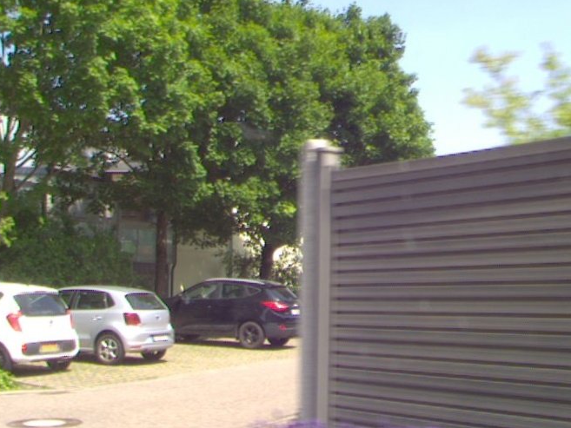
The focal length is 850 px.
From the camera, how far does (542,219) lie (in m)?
3.46

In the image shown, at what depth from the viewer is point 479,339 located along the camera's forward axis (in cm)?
361

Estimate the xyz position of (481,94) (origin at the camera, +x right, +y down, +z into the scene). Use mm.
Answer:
(1003, -588, 4349)

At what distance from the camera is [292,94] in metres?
23.0

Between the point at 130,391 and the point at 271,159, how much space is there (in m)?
11.5

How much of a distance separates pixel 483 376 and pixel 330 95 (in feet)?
75.6

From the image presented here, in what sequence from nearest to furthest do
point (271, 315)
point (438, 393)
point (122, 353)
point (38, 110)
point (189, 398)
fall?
point (438, 393), point (189, 398), point (122, 353), point (38, 110), point (271, 315)

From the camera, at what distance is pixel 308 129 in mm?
24916

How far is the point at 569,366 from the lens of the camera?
128 inches

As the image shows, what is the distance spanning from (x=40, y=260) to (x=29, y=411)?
10.3 meters

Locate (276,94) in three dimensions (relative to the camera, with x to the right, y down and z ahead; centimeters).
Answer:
(-19, -305, 2303)

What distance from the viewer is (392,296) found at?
13.2ft

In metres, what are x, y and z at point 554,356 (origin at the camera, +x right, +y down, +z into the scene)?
(1.09, 0.55, 3.36)

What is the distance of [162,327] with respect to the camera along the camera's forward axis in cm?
1692

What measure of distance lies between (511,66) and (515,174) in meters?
1.10

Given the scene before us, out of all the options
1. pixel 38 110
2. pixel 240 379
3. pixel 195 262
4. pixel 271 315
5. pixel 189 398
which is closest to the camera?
pixel 189 398

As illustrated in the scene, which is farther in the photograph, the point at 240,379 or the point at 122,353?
the point at 122,353

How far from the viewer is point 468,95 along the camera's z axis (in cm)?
421

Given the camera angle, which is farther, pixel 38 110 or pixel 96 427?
pixel 38 110

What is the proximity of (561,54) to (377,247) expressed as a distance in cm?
136

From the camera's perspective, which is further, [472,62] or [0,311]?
[0,311]

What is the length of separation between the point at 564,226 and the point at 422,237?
0.75 metres

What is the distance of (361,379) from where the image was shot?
4149 mm
